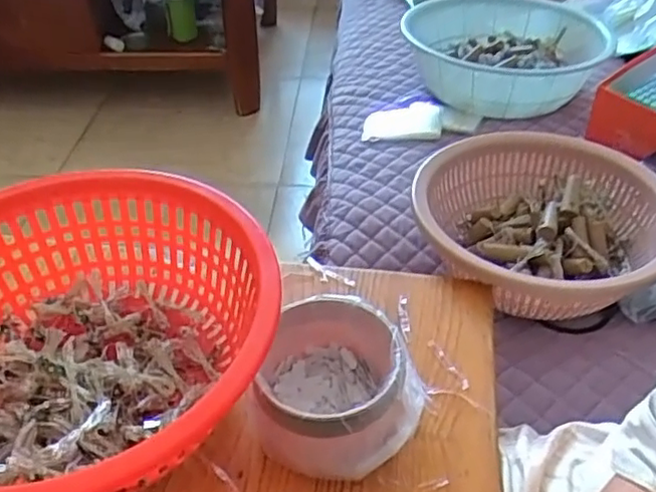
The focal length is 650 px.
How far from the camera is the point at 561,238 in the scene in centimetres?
73.4

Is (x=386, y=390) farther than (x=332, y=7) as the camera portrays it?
No

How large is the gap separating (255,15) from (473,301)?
1463 mm

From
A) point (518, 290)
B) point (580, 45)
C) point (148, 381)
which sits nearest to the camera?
point (148, 381)

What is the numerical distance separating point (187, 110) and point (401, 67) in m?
0.97

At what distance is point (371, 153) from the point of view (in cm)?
96.2

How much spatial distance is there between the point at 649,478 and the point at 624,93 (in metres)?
0.68

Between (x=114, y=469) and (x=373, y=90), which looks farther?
(x=373, y=90)

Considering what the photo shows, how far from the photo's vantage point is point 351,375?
0.55 m

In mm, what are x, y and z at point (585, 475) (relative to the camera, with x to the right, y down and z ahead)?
(195, 174, 496)

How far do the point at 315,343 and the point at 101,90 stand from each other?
5.494 feet

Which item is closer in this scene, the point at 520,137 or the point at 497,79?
the point at 520,137

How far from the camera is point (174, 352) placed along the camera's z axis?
22.80 inches

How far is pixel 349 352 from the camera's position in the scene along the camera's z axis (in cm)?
55.7

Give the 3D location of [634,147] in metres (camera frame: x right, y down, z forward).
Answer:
(0.400, -0.129, 0.857)

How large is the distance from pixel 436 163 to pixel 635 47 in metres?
0.52

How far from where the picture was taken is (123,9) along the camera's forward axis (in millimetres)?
1827

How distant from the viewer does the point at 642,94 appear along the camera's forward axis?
885 millimetres

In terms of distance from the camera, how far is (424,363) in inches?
22.87

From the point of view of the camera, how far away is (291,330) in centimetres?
54.1

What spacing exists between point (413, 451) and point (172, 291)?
0.899 ft

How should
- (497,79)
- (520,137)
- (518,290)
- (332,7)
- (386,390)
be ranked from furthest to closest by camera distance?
(332,7)
(497,79)
(520,137)
(518,290)
(386,390)

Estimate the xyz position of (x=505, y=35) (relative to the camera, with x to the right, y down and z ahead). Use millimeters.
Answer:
(293, -347, 1081)
